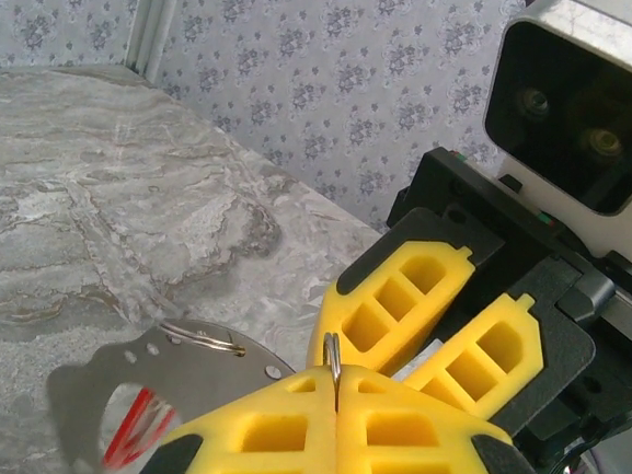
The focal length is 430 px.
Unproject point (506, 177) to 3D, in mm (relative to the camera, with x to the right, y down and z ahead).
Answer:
(68, -21, 151)

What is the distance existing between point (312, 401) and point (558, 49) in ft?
0.291

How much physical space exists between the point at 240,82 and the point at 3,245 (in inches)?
19.92

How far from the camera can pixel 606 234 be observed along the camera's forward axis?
0.133m

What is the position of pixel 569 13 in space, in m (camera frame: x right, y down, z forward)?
(0.053, -0.047, 0.088)

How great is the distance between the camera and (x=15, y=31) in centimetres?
57.5

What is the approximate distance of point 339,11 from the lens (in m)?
0.655

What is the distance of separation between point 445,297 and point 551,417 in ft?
0.200

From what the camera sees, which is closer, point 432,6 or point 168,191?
point 168,191

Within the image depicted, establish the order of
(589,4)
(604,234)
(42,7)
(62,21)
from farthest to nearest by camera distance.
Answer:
(62,21), (42,7), (604,234), (589,4)

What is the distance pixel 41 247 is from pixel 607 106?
0.406 m

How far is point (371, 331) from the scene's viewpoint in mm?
119

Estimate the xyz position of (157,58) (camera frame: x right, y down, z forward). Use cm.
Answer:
(-29.4, -33.0, 79.4)

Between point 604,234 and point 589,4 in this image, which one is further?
point 604,234

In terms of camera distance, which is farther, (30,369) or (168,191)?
(168,191)

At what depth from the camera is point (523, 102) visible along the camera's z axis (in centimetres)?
10.9

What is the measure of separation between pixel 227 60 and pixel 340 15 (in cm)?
21.7

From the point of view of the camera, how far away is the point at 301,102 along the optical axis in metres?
0.730

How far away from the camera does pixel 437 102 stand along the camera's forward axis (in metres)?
0.651

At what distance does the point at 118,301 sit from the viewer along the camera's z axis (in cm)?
36.0

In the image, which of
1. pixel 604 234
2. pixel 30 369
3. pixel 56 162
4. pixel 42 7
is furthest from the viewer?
pixel 42 7

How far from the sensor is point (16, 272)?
0.339m

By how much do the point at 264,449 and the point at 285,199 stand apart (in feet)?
1.814
